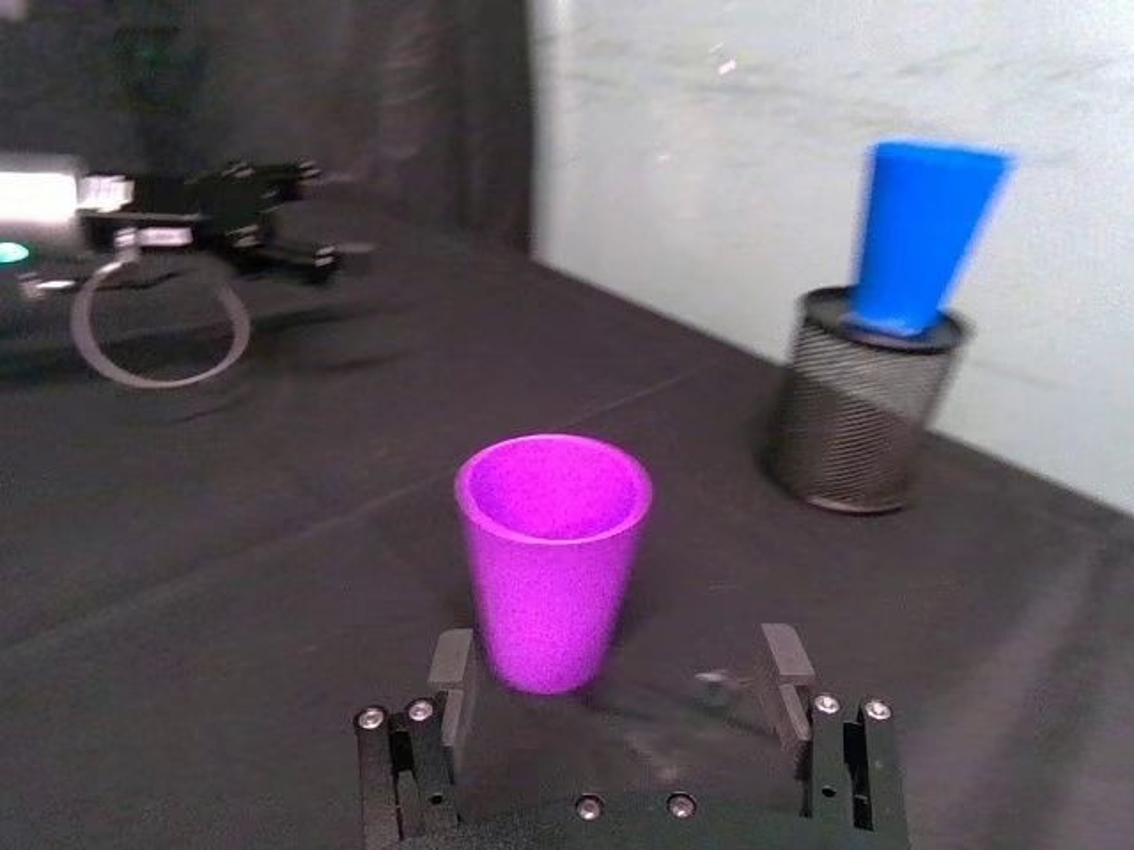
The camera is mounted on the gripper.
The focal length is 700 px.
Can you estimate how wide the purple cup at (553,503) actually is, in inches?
2 in.
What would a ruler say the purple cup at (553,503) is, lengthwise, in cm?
9 cm.
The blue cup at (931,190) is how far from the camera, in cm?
31 cm.
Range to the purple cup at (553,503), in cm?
27 cm.
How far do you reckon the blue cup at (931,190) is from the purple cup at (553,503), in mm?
220 mm.
